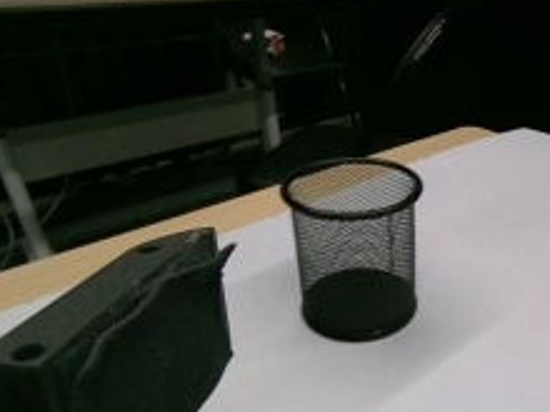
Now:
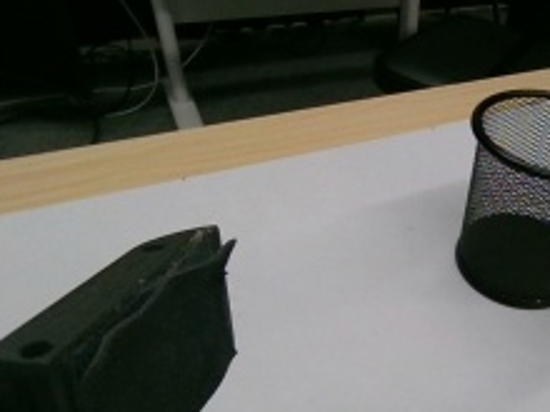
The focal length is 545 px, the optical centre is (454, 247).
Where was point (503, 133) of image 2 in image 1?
[312, 196]
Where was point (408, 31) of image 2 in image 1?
[270, 149]
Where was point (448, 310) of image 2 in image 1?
[297, 357]
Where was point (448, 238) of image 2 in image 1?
[294, 301]
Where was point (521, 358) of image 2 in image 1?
[365, 380]
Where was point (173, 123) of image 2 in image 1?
hidden
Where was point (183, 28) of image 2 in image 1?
[37, 186]
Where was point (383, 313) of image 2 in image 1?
[236, 372]
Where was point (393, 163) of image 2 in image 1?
[240, 250]
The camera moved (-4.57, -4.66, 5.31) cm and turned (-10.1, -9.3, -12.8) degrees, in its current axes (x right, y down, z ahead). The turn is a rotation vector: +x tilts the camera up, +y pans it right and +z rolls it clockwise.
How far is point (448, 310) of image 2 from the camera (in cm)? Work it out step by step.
Match in image 1: (297, 357)
Lens distortion: small
Without the rotation = (297, 357) rotated by (10.1, 9.3, 12.8) degrees = (382, 232)
Shift in y = 232 - 310 = -78 px
Pixels from centre = 232 - 247 = -15 px
Depth = (focal length × move down - pixels from centre × move ahead) / shift = (545 × (-4.66) - (-15) × 5.31) / (-78) = (-2539.7 - (-79.65)) / (-78) = -2460.05 / (-78) = 31.5 cm
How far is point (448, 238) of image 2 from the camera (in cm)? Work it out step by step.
Match in image 1: (294, 301)
Lens distortion: small
Without the rotation = (294, 301) rotated by (10.1, 9.3, 12.8) degrees = (389, 179)
Shift in x = 389 - 448 = -59 px
Pixels from centre = 389 - 454 = -65 px
Depth = (focal length × move right - pixels from centre × move ahead) / shift = (545 × (-4.57) - (-65) × 5.31) / (-59) = (-2490.65 - (-345.15)) / (-59) = -2145.5 / (-59) = 36.4 cm
